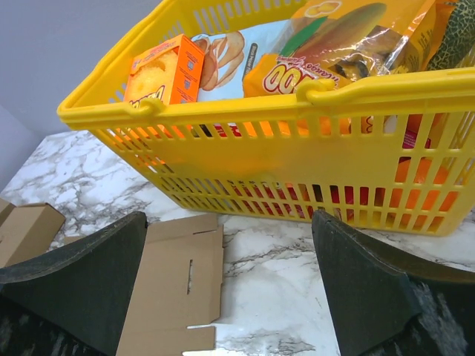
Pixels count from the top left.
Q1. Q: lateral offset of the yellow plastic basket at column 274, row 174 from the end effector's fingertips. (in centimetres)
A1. right: 4.5 centimetres

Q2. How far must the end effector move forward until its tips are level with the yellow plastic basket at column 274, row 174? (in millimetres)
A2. approx. 124 millimetres

